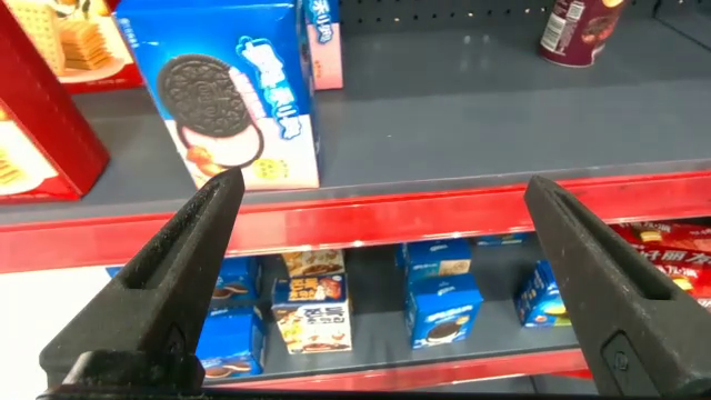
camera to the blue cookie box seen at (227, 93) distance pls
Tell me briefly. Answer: The depth is 22.6 cm.
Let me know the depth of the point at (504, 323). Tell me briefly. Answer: I'd say 62.7 cm.
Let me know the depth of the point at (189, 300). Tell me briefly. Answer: The point at (189, 300) sits about 8.6 cm away.
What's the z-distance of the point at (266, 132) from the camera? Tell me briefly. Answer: 24.8 cm, roughly.
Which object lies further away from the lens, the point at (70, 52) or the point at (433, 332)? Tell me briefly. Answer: Farther: the point at (433, 332)
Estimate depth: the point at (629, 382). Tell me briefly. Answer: Estimated at 7.6 cm.
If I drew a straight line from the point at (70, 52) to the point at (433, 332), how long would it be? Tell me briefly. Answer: Just about 57.7 cm.
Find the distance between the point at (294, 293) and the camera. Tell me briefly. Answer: 49.0 cm, roughly.
